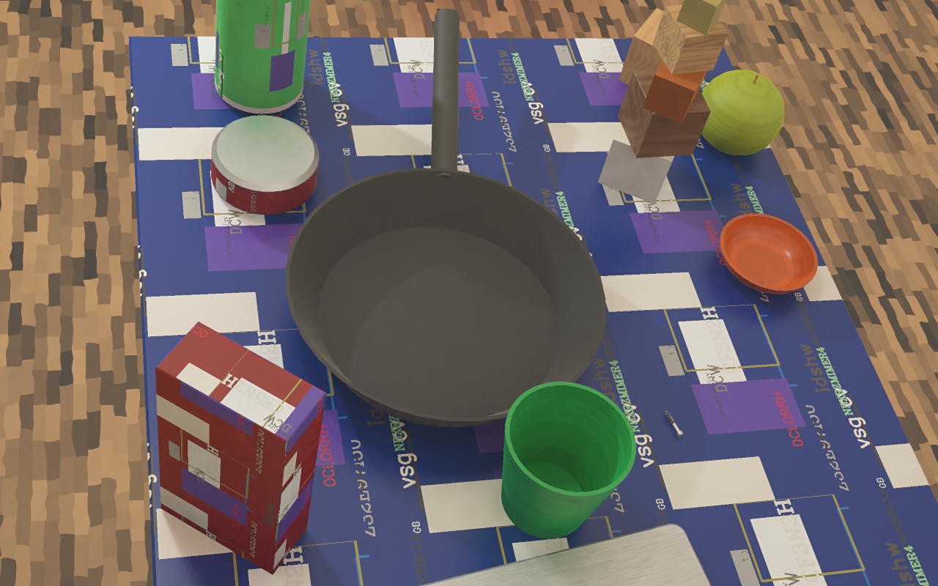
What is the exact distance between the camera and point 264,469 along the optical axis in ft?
2.35

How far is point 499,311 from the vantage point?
38.28 inches

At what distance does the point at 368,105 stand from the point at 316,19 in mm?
1357

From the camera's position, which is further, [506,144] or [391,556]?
[506,144]

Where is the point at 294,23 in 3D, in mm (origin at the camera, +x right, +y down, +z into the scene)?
(-139, -215, 1001)

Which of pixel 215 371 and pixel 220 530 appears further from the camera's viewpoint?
pixel 220 530

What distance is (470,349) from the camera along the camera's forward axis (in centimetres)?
94.4

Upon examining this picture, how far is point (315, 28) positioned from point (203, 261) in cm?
149.7

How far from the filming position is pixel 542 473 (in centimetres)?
88.6

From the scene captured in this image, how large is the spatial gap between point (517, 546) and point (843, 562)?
0.24 metres

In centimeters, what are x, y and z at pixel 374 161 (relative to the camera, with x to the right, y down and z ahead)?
(-8.0, -11.1, 105.7)

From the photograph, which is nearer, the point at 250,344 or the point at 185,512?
the point at 185,512

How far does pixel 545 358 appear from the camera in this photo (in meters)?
0.95

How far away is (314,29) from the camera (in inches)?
93.38

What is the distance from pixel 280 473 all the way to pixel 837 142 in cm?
194.0

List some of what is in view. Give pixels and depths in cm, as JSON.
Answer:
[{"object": "bowl", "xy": [767, 253], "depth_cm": 106.2}, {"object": "cup", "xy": [563, 456], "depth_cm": 88.5}]

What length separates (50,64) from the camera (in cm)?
219.5

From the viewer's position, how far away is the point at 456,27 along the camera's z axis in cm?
107.5
